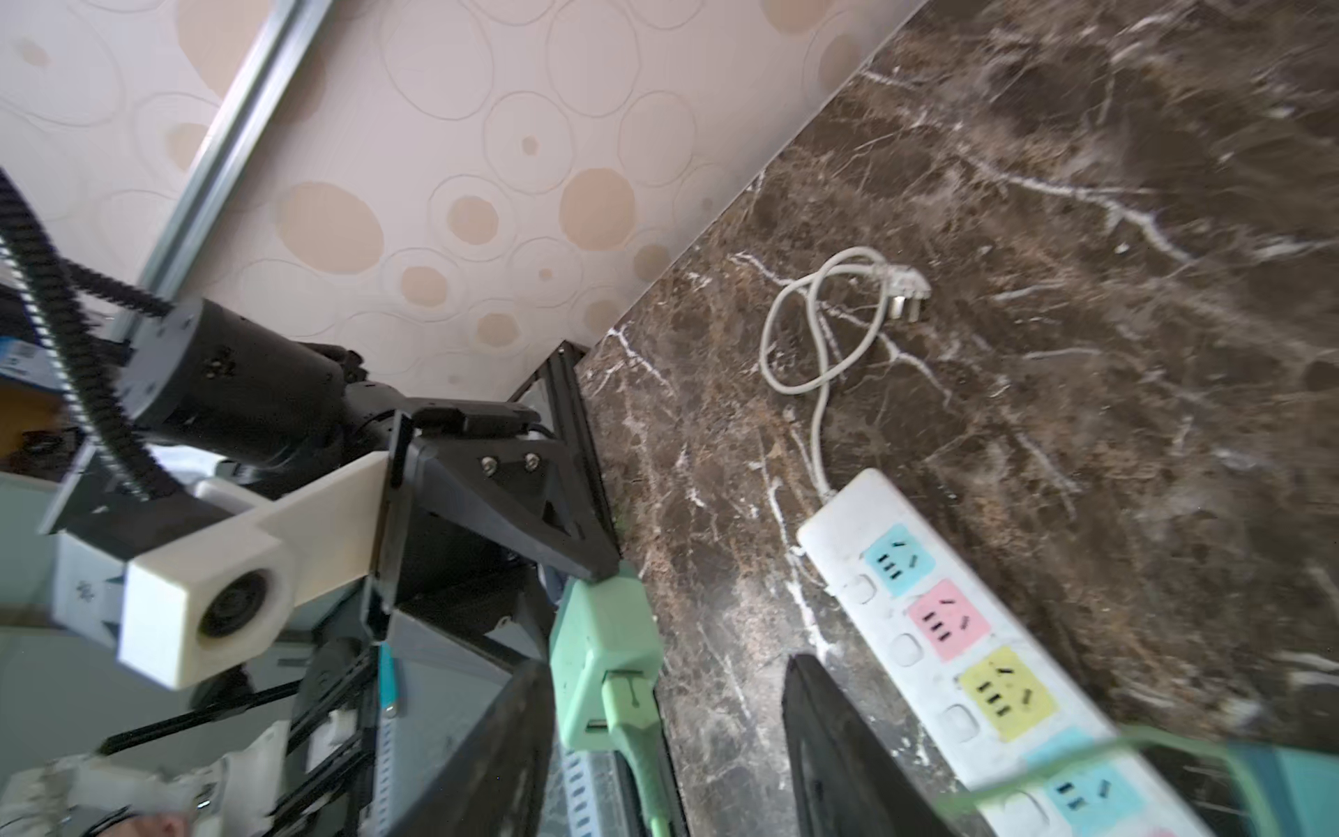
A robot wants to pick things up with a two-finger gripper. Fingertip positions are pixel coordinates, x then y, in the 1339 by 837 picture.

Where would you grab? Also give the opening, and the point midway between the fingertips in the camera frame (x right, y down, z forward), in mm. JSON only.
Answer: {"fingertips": [[865, 314], [909, 246]], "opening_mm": 67, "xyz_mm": [195, -112, 416]}

